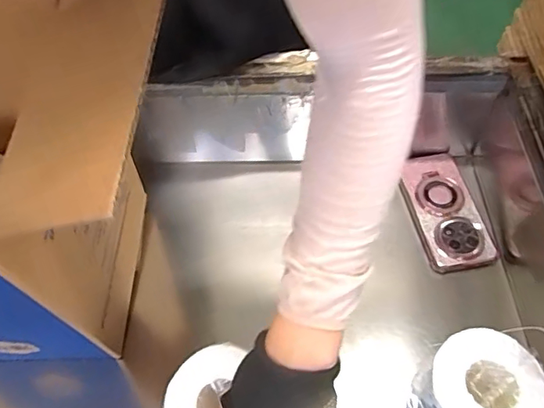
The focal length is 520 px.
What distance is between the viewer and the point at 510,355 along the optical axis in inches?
18.11

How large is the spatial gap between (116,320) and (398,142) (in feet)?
1.190

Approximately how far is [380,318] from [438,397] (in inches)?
5.84

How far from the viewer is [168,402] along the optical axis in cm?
43.5

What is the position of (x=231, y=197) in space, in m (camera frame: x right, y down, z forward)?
(-0.054, -0.008, 0.689)

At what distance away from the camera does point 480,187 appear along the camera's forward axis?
68.8cm

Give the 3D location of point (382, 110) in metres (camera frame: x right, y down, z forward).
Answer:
(0.065, -0.055, 0.305)

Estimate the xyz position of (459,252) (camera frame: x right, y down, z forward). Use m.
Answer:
(0.222, 0.058, 0.616)

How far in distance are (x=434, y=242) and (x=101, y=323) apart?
391mm

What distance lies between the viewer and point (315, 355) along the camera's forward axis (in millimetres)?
365

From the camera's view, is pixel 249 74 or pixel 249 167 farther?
pixel 249 167

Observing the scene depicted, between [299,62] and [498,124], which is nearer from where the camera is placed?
[299,62]

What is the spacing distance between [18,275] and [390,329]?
1.299 ft

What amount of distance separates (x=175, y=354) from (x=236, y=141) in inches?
13.68

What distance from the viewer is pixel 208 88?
23.35 inches

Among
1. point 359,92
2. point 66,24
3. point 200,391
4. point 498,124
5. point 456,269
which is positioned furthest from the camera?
point 498,124

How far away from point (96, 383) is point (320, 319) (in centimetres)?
38.2

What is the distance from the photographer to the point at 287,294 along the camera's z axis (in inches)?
13.92

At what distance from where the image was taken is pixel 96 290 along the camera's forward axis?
18.64 inches

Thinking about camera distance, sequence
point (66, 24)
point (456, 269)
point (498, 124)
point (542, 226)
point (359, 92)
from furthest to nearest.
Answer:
point (498, 124), point (456, 269), point (542, 226), point (66, 24), point (359, 92)

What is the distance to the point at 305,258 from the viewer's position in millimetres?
346

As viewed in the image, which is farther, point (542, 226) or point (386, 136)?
point (542, 226)

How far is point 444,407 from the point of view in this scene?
1.431 ft
